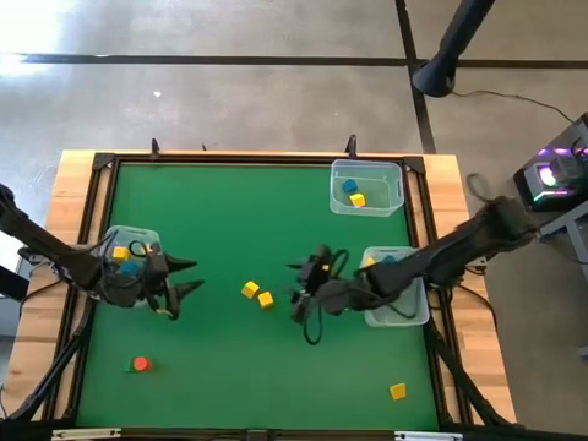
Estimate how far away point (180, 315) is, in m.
0.833
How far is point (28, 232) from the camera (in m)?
0.731
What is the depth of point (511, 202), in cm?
68.3
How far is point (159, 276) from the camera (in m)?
0.807
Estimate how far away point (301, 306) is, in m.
0.824
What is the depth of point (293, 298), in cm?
84.2
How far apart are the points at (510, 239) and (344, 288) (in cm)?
29.7
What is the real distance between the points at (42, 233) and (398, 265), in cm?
68.6
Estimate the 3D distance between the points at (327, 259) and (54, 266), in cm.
61.9
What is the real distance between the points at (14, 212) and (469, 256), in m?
0.898
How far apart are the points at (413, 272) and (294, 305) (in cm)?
24.8
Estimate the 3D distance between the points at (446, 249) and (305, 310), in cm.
30.2
